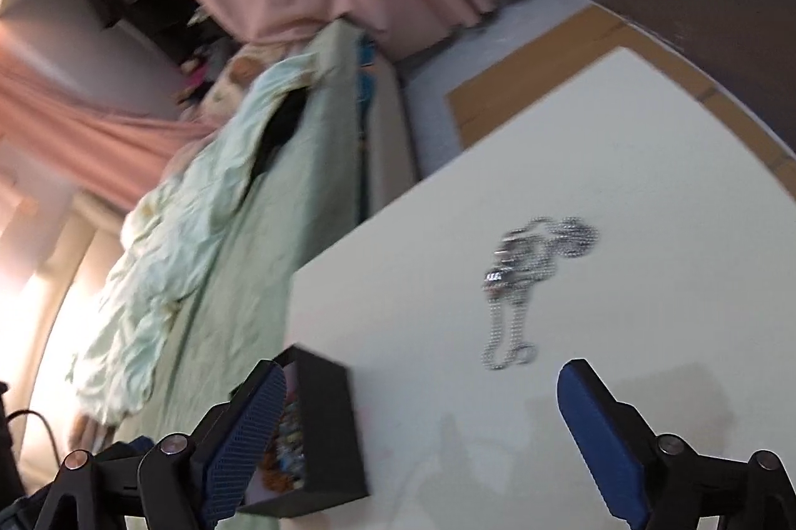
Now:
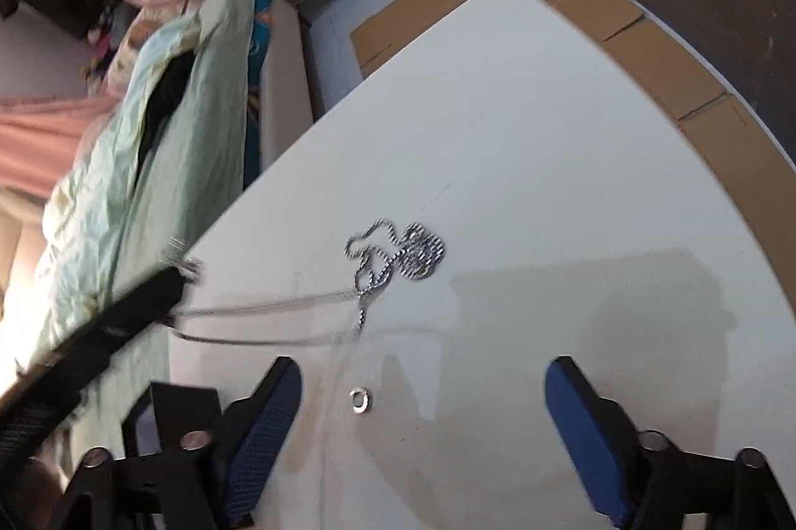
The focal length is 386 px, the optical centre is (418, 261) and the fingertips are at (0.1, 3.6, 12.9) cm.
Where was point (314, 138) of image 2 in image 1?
[461, 164]
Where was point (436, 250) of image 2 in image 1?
[591, 236]
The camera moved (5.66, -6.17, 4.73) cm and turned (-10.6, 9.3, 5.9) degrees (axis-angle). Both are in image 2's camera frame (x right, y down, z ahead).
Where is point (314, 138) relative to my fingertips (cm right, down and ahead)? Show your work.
In image 1: (461, 164)
Lens distortion: too large to triangulate
Estimated depth ≈ 26.9 cm
Right of the camera ≈ -7.7 cm
Down from the camera ≈ -9.1 cm
From the fingertips = (right, down, depth) - fingertips = (-7.7, -9.1, 26.9) - (0.1, 3.6, 12.9) = (-7.8, -12.7, 14.0) cm
Between the fingers? no
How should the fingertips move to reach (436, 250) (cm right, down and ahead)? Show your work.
In image 1: (591, 236)
Lens distortion: small
With the camera's turn undone = (591, 236) rotated by (10.6, -9.3, -5.9) degrees = (518, 152)
Shift in y = 152 - 250 = -98 px
Pixels from centre = 152 - 261 = -109 px
Depth = (focal length × move down - pixels from centre × move ahead) / shift = (386 × (-6.17) - (-109) × 4.73) / (-98) = (-2381.62 - (-515.57)) / (-98) = -1866.05 / (-98) = 19.0 cm
Right of the camera = (x - centre x) × depth / focal length = (436 - 418) × 19.0 / 386 = 0.9 cm
Down from the camera = (y - centre y) × depth / focal length = (250 - 261) × 19.0 / 386 = -0.5 cm
From the fingertips = (right, down, depth) - fingertips = (0.9, -0.5, 19.0) - (0.1, 3.6, 12.9) = (0.8, -4.1, 6.1) cm
Between the fingers? no
